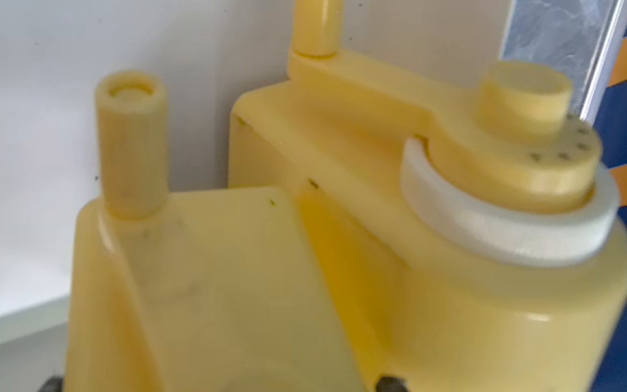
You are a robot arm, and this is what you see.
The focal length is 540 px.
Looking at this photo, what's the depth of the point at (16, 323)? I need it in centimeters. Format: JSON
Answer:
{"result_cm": 15.0}
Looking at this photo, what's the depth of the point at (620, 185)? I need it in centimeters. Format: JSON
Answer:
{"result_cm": 33.7}
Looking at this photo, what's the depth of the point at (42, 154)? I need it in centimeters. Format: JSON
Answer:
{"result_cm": 12.5}
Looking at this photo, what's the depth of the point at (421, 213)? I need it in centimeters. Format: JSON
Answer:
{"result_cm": 10.1}
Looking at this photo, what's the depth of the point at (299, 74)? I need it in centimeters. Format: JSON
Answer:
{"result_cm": 12.7}
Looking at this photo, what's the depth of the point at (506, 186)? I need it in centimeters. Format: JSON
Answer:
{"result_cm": 9.6}
